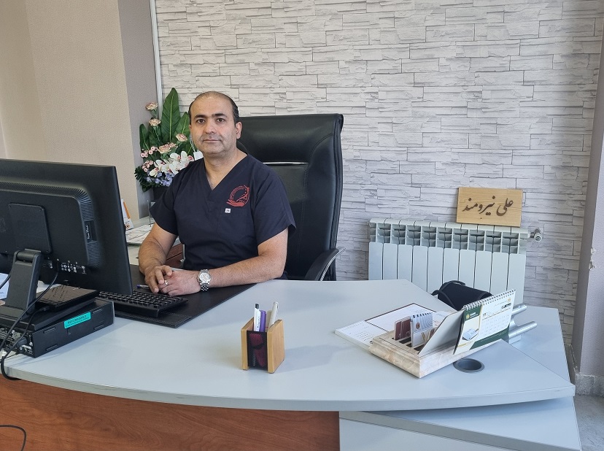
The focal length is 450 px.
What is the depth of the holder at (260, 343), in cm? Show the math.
Endpoints: (251, 318), (251, 369)
Physical size: about 10.8 cm
Size in the image = 369 - 318 = 51 px
Depth = focal length * physical size / size in the image = 450 * 10.8 / 51 = 95.3 cm
